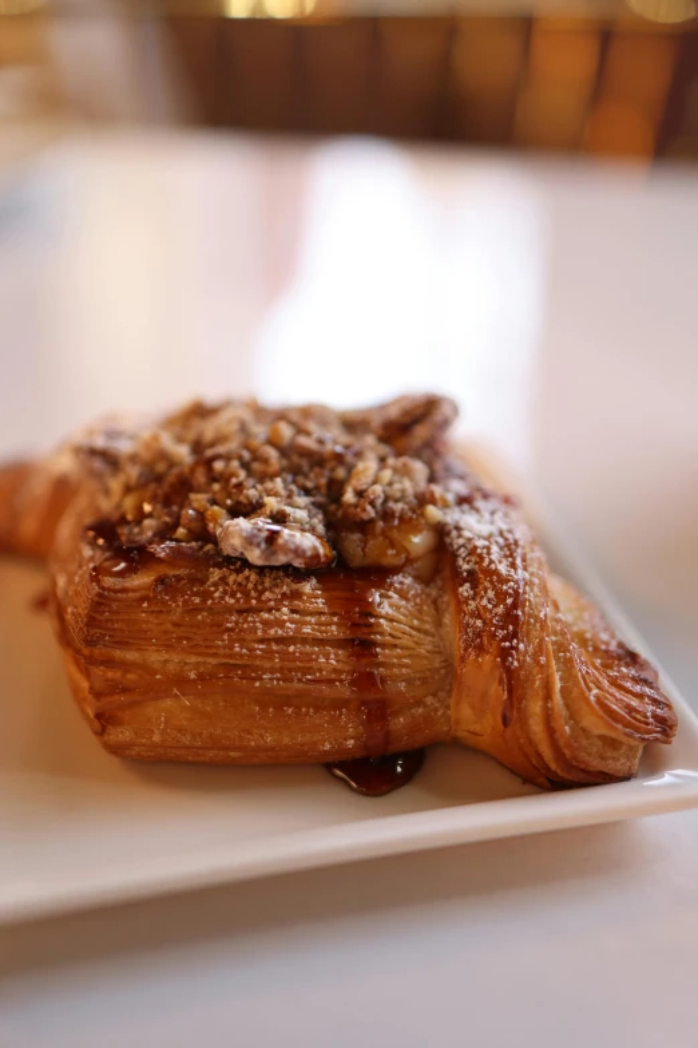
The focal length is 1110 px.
(1) What depth would a depth sensor at the camera report for the chopped nut topping?
A: 32.6 cm
B: 21.3 cm
Solution: B: 21.3 cm
